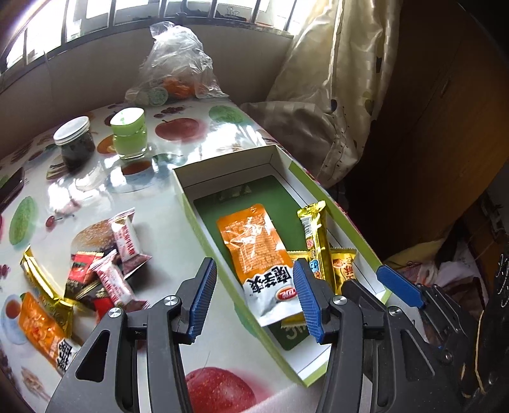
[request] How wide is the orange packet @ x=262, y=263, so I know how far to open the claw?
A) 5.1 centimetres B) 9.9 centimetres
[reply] A) 5.1 centimetres
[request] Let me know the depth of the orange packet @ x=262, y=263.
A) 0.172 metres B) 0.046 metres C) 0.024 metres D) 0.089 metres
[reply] A) 0.172 metres
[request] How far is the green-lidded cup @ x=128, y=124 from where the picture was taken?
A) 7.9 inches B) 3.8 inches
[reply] A) 7.9 inches
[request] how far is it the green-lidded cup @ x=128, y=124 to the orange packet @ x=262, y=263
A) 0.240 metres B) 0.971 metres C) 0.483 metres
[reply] A) 0.240 metres
